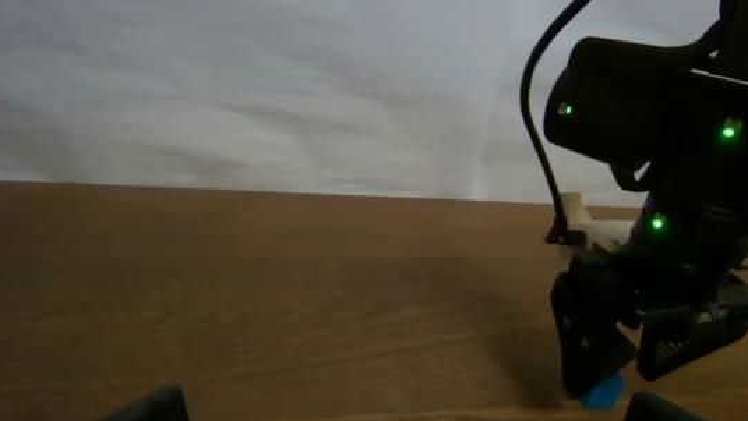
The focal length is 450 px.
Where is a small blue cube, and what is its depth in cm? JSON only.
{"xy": [600, 397], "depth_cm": 34.3}
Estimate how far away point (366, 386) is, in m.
0.338
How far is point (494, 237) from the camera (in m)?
0.584
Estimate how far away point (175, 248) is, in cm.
46.7
